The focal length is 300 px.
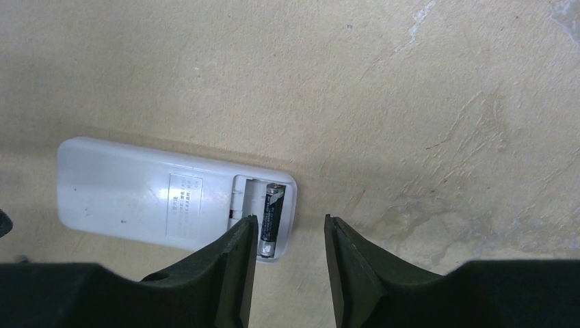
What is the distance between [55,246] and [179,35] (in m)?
0.159

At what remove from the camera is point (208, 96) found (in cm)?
16.6

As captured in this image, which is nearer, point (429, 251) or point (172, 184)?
point (172, 184)

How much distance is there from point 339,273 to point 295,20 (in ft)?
0.415

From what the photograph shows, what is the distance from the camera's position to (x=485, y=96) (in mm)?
160

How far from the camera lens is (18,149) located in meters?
0.178

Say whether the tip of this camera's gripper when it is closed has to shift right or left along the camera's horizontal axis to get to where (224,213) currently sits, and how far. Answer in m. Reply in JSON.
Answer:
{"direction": "left", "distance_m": 0.037}

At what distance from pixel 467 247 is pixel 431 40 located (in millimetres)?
123

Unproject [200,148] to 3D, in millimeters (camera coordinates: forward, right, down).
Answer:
(173, -55, -11)

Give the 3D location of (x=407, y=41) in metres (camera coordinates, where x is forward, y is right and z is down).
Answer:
(0.156, 0.059, -0.067)

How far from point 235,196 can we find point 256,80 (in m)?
0.064

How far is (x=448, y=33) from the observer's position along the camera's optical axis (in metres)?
0.154

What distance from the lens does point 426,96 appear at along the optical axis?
0.530ft

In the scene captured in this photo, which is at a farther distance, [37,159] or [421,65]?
[37,159]

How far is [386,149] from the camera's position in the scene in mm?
169

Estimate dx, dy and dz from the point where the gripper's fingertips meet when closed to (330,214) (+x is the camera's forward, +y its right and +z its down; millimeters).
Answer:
(31, 23, 2)

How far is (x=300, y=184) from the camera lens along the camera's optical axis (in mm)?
176

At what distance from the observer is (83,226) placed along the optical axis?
16.7 cm

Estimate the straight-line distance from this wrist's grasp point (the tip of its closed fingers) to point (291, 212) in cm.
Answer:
2.0

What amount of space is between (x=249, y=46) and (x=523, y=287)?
0.516 feet

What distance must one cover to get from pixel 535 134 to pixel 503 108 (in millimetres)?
24

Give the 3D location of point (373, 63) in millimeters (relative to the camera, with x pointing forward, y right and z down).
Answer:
(159, 42, -56)

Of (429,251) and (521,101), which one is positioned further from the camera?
(429,251)

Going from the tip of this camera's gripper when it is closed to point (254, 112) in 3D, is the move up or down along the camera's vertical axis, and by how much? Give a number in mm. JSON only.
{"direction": "up", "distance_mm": 57}

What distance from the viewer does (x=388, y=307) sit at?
0.189 ft
